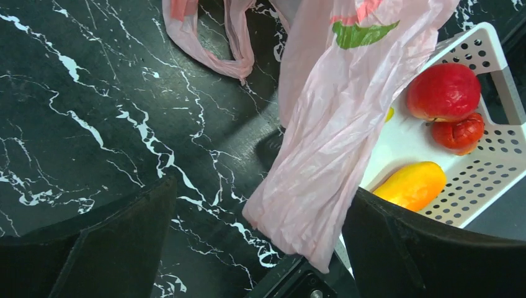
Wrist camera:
Q1. Would moving the basket at [484, 172] left or right bring it to the horizontal centre of the image?
A1. Left.

Q2. Looking across the image horizontally, which side of the apple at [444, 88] are the gripper fingers on?
A2. Left.

Q3. Picture-wise, is the basket at [484, 172] up or down from the apple?
A3. Down.

